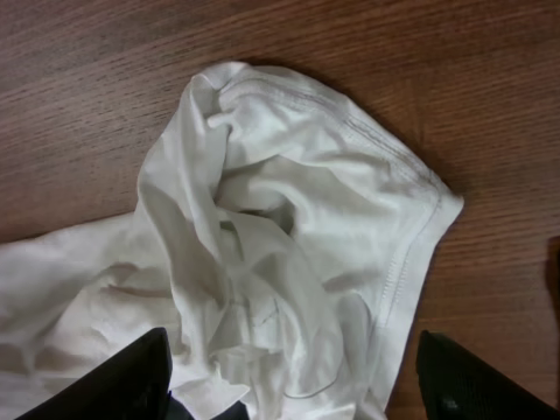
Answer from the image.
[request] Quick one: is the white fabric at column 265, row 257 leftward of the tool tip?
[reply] yep
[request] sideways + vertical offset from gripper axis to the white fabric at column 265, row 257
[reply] 1.8 cm to the left, then 2.6 cm down
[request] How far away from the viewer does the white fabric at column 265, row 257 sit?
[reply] roughly 18.3 cm
